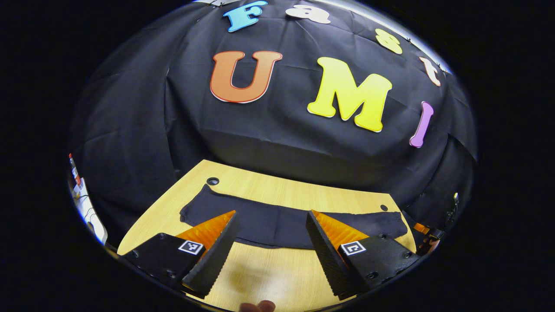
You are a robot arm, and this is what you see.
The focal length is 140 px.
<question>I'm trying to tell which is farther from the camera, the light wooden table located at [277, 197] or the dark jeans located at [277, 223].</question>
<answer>The light wooden table.</answer>
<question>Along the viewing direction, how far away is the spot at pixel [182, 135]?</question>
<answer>61.0 cm.</answer>
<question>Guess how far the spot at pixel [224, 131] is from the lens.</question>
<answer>56.9 cm.</answer>
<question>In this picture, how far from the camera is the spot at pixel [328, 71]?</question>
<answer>41.6 cm.</answer>
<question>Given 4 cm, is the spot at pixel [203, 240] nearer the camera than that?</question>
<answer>No.</answer>
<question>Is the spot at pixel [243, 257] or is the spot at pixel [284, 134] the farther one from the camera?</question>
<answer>The spot at pixel [284, 134].</answer>
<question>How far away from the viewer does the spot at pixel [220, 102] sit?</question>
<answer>51.7 cm.</answer>
